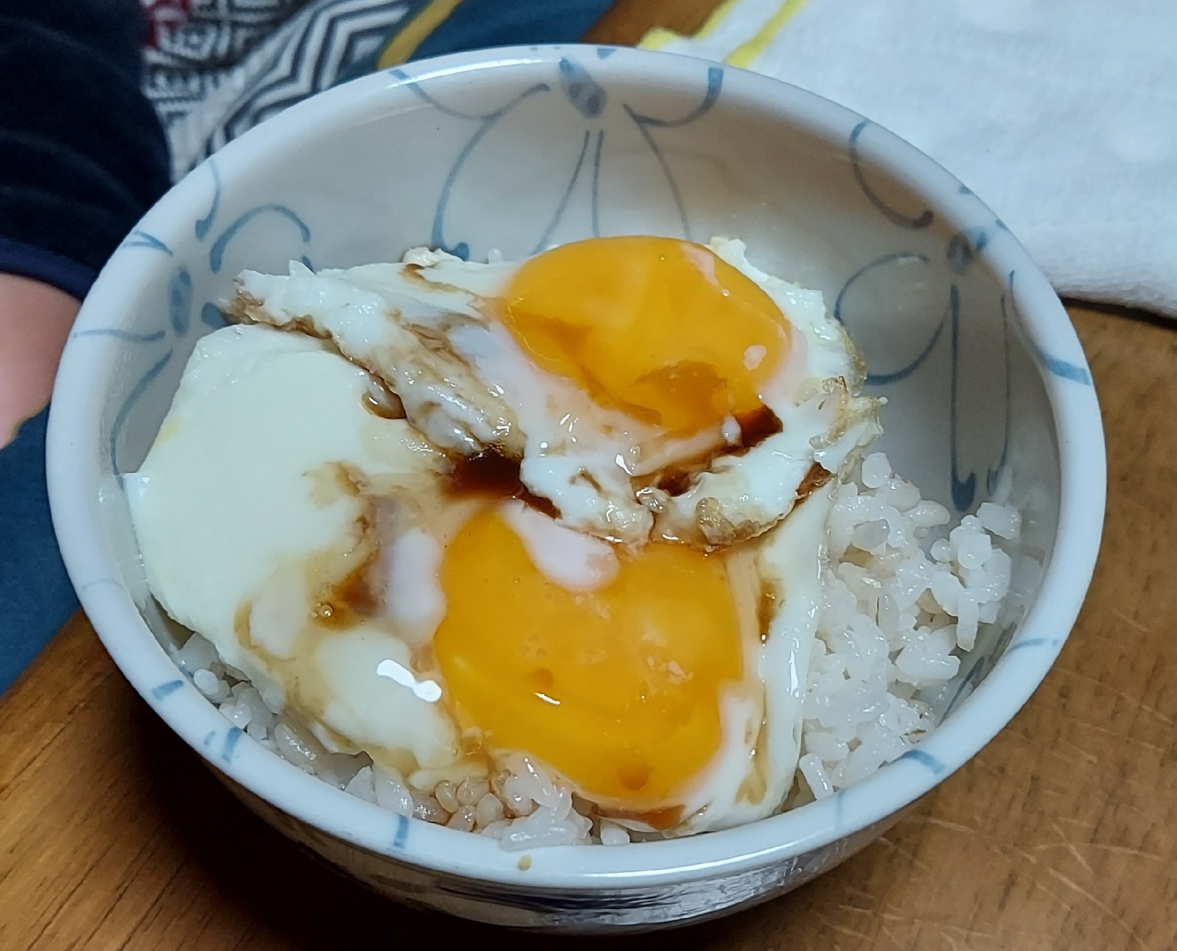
### how wide is the fried egg located at 523,513, more than 7 centimetres?
(a) Yes
(b) No
(a)

### how wide would u say the egg yolk located at 591,663 is
(a) 8.5 centimetres
(b) 3.9 centimetres
(b)

